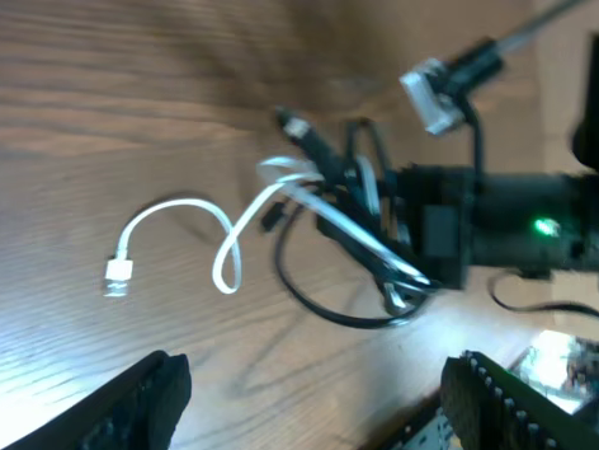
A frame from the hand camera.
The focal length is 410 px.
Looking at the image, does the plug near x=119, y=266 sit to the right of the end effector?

no

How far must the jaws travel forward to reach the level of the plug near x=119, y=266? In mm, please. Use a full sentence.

The approach-axis offset between the TCP and the plug near x=119, y=266 is 194 millimeters.

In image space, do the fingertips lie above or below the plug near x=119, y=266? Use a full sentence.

The fingertips appear below the plug near x=119, y=266 in the picture.

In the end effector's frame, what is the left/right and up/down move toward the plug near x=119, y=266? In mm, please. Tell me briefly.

It's 149 millimeters left and 89 millimeters down.

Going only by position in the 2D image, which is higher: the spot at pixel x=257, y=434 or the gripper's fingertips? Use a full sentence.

The gripper's fingertips are higher in the 2D image.

